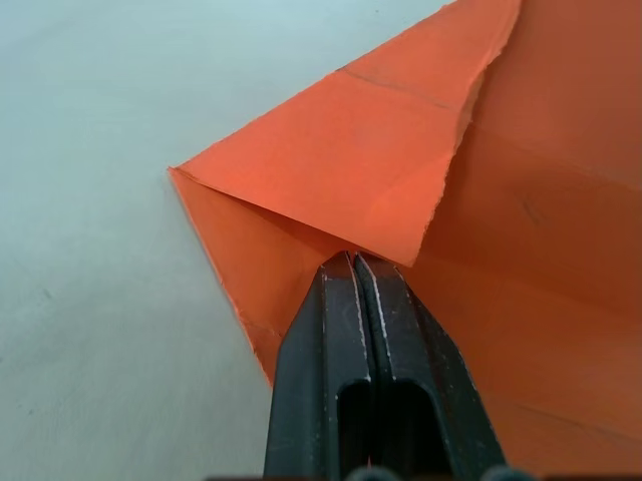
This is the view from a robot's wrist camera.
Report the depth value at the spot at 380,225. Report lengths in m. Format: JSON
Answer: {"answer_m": 0.100}
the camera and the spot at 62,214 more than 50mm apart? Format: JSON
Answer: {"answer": true}
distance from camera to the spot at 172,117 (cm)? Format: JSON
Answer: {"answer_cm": 11.7}
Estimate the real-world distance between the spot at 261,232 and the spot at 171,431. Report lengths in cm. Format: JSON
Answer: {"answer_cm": 4.9}
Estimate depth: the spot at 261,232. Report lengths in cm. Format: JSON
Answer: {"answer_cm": 10.0}
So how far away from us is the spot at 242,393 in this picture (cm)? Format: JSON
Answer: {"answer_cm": 9.1}
